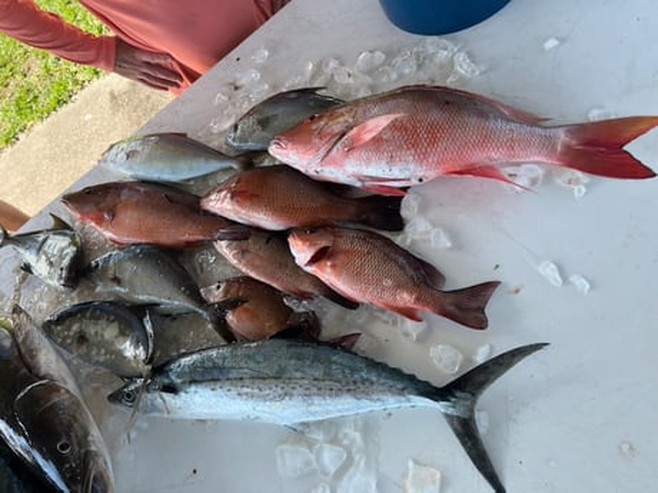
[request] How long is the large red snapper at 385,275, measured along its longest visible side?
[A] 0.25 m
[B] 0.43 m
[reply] [A] 0.25 m
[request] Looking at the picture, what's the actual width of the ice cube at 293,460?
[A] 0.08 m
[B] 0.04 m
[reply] [B] 0.04 m
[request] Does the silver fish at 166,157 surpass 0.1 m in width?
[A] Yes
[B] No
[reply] [B] No
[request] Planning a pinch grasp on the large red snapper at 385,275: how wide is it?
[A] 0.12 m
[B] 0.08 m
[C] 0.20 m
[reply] [B] 0.08 m
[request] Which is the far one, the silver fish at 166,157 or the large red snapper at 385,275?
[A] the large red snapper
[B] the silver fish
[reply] [B] the silver fish
